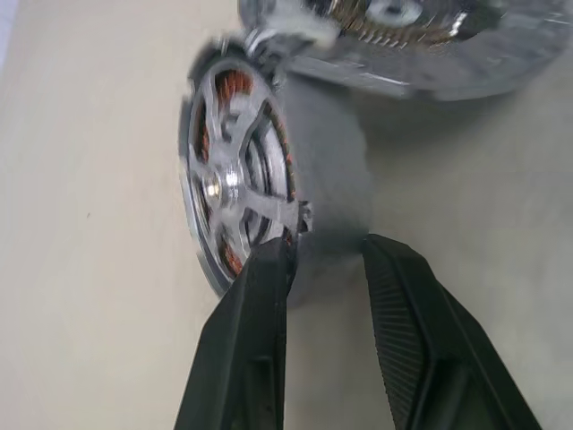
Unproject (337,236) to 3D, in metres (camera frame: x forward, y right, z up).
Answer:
(0.096, 0.014, -0.005)

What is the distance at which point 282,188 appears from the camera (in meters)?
0.10

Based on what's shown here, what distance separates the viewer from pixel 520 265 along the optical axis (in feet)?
0.34

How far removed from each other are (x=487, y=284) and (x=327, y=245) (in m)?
0.05

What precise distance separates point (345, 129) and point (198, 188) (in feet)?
0.27

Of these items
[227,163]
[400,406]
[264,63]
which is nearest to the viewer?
[400,406]

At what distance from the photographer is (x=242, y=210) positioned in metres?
0.12

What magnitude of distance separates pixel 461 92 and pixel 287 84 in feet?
0.14

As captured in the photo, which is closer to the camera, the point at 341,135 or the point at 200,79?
the point at 341,135

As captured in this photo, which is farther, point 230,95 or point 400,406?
point 230,95

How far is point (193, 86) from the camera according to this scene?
0.15m

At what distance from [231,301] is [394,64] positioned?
6.9 centimetres

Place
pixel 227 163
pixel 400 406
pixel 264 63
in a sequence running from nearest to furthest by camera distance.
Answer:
pixel 400 406 < pixel 264 63 < pixel 227 163

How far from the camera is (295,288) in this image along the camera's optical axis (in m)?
0.10

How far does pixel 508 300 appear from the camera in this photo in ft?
0.34

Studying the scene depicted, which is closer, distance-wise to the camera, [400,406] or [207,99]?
[400,406]

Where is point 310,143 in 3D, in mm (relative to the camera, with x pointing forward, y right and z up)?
(92, 6, 19)

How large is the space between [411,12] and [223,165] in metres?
0.07

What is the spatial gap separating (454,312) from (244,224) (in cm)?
7.4

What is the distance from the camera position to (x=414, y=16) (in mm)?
89

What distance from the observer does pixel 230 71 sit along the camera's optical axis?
0.12 metres

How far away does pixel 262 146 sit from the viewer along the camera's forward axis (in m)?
0.11

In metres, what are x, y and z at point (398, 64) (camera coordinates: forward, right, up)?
(0.088, 0.028, 0.038)
